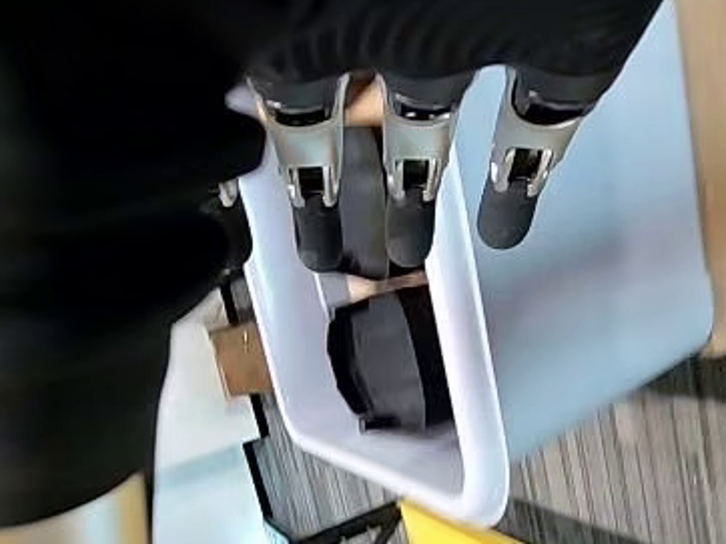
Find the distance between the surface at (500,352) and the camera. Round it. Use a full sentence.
The surface at (500,352) appears at a camera distance of 31 cm.
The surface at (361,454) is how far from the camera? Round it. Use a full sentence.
Relative to the camera, the surface at (361,454) sits at a depth of 52 cm.
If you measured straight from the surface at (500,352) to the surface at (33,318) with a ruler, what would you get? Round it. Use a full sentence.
A string stretched from the surface at (500,352) to the surface at (33,318) would measure 27 cm.
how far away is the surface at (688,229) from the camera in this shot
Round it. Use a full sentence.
Measured from the camera, the surface at (688,229) is 43 cm away.
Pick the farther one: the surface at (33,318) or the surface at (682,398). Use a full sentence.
Of the two, the surface at (33,318) and the surface at (682,398), the farther is the surface at (682,398).
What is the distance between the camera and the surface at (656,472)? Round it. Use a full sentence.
By my estimate, the surface at (656,472) is 71 cm from the camera.
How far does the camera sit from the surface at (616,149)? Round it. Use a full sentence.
Measured from the camera, the surface at (616,149) is 39 cm away.
